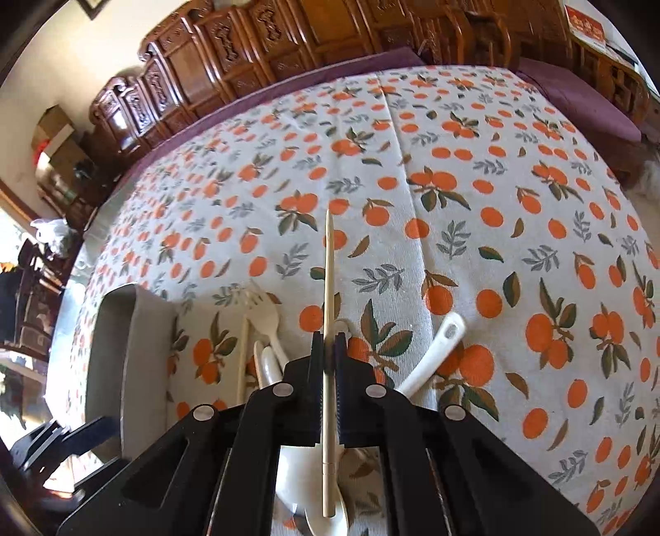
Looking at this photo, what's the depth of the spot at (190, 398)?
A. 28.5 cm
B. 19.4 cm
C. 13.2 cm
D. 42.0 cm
B
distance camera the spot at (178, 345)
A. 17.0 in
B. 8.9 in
B
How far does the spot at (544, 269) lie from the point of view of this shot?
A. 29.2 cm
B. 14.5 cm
B
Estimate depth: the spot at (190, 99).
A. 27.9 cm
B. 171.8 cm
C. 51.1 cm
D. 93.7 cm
D
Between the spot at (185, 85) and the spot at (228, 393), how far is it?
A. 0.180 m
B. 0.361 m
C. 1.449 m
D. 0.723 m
C
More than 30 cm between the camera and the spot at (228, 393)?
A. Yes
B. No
B
